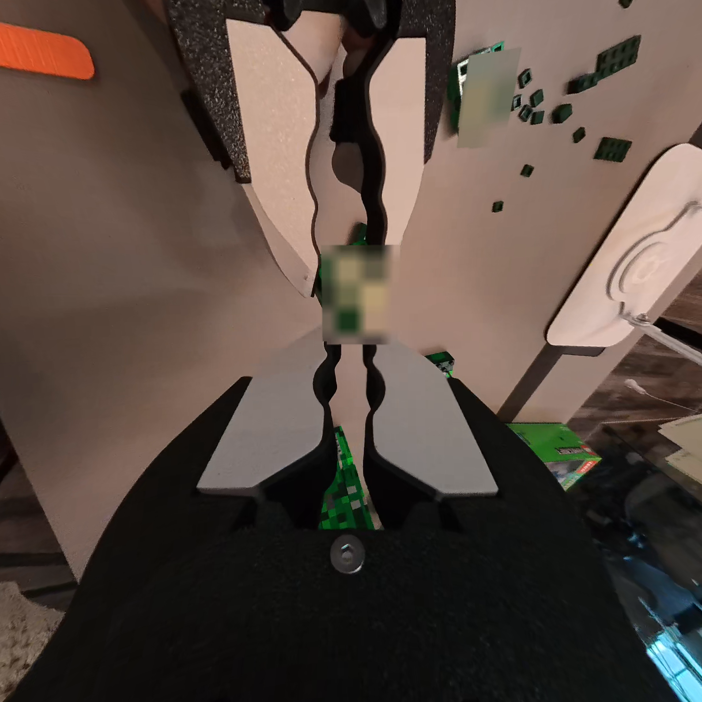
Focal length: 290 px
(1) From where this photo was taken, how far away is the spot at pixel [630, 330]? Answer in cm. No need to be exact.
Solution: about 43 cm
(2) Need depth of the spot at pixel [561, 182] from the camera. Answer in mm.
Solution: about 269 mm
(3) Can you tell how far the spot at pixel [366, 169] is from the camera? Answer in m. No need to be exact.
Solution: about 0.13 m
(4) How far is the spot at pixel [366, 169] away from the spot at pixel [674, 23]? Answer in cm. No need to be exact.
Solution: about 30 cm
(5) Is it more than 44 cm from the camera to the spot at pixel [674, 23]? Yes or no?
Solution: no
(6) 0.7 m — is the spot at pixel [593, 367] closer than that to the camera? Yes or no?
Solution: yes
